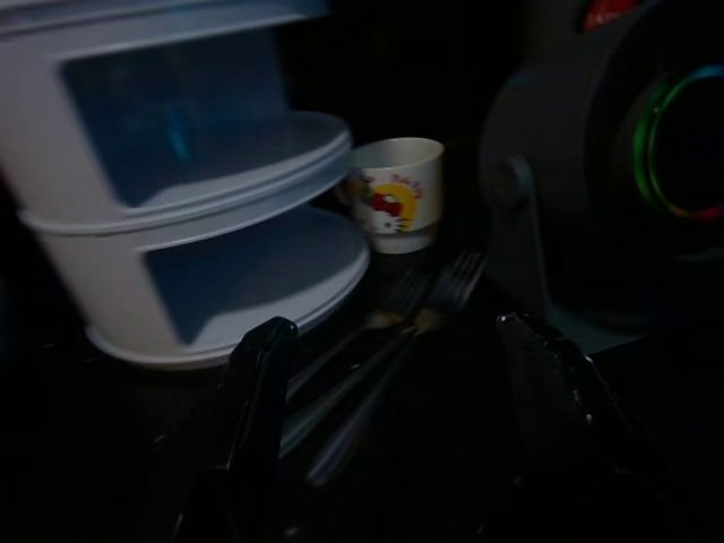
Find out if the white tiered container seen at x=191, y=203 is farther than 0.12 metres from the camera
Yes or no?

yes

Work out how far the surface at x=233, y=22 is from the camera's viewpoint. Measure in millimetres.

Roughly 222 millimetres.

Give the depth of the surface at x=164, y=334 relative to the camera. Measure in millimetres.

I'd estimate 302 millimetres.

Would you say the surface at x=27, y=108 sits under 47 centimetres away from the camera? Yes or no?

yes

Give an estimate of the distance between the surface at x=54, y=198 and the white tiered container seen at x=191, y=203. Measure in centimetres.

It's about 7.6 centimetres.

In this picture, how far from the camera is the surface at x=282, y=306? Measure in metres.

Approximately 0.340 metres.

